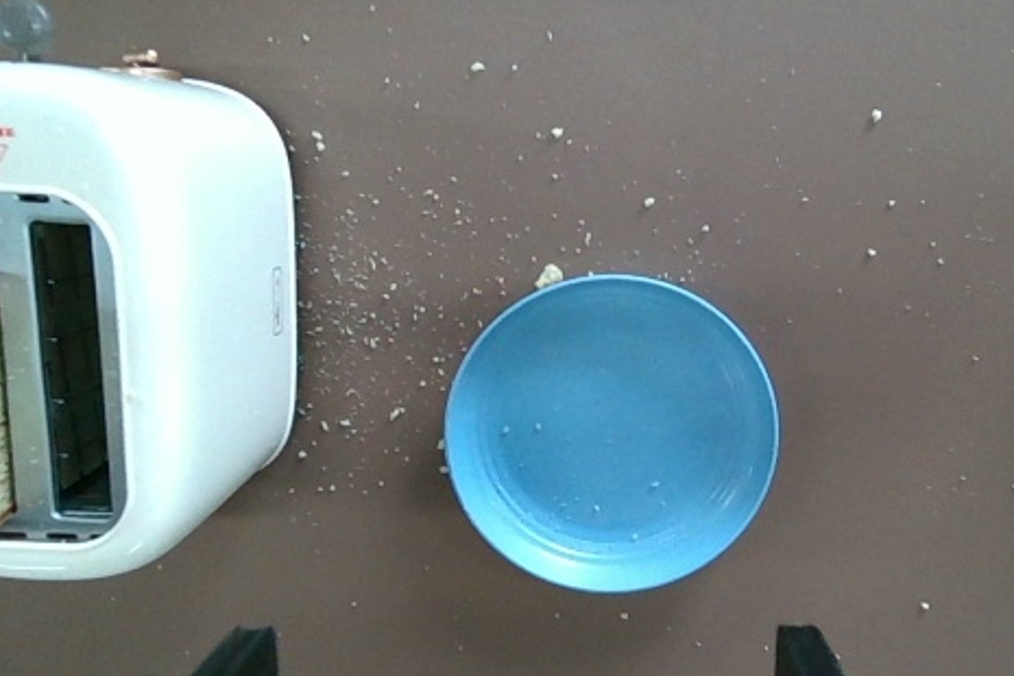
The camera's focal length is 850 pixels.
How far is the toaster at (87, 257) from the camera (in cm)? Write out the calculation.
Physical size ≈ 21.6 cm
Opposite edges: (87, 68), (87, 576)
Size in pixels = 576 - 68 = 508 px
Depth = focal length × physical size / size in pixels = 850 × 21.6 / 508 = 36.1 cm
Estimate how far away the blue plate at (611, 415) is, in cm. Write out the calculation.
Physical size ≈ 19.6 cm
Opposite edges: (445, 433), (777, 433)
Size in pixels = 777 - 445 = 332 px
Depth = focal length × physical size / size in pixels = 850 × 19.6 / 332 = 50.2 cm
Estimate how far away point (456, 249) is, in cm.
50.1
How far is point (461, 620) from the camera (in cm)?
55.2
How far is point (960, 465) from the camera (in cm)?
53.3
